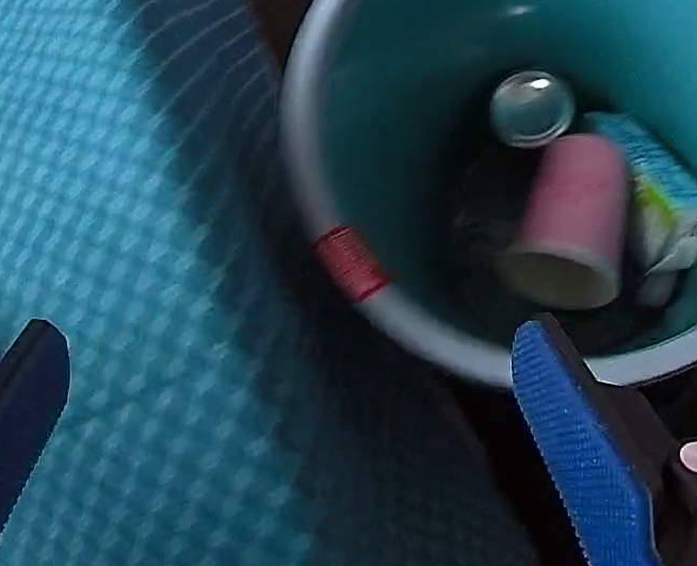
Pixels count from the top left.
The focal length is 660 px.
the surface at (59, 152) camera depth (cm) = 24.5
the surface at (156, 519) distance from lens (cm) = 20.5
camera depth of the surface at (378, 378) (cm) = 27.4
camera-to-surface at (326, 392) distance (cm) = 22.9
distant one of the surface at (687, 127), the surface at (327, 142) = surface at (687, 127)
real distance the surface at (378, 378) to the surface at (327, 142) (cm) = 10.3
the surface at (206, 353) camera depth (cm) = 20.9
